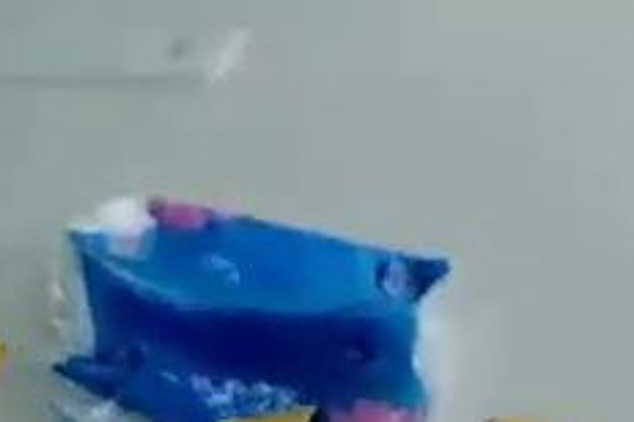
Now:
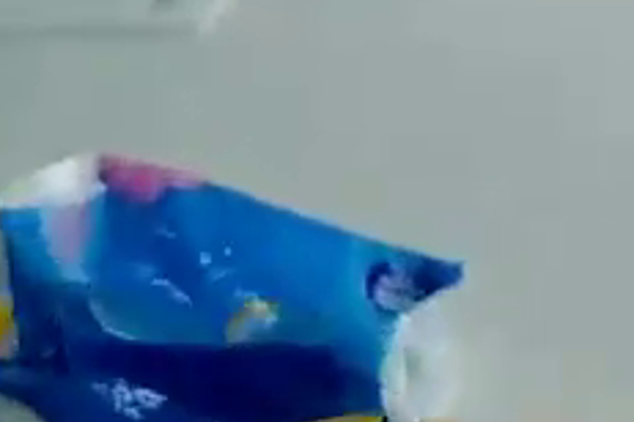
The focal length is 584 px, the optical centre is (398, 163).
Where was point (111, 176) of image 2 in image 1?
[158, 213]
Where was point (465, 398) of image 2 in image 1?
[463, 385]
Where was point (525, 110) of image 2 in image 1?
[504, 139]
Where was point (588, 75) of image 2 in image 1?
[559, 104]
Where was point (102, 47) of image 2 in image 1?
[116, 94]
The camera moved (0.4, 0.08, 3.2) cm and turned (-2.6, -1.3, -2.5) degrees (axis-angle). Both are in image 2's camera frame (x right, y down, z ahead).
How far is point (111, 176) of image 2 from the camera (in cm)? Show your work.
In image 1: (158, 213)
Lens distortion: too large to triangulate
Depth ≈ 17.7 cm
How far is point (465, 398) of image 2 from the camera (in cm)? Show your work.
In image 1: (463, 385)
Lens distortion: too large to triangulate
Depth ≈ 15.0 cm
